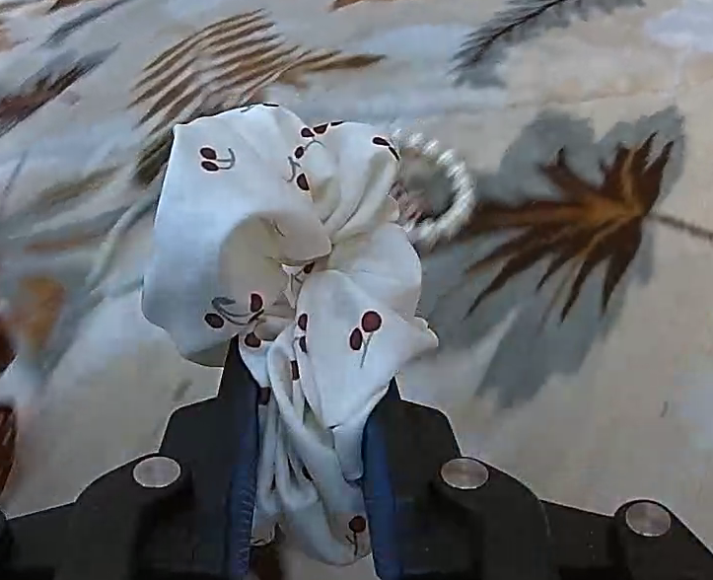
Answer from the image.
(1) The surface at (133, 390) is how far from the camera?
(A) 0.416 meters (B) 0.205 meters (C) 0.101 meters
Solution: (B) 0.205 meters
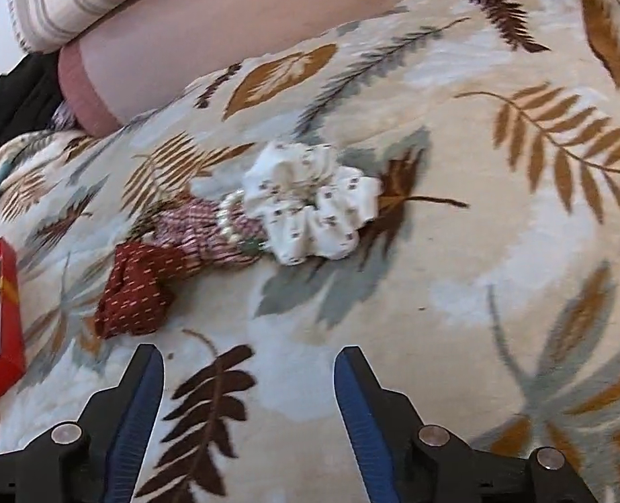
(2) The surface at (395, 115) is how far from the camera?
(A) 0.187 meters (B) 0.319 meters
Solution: (B) 0.319 meters
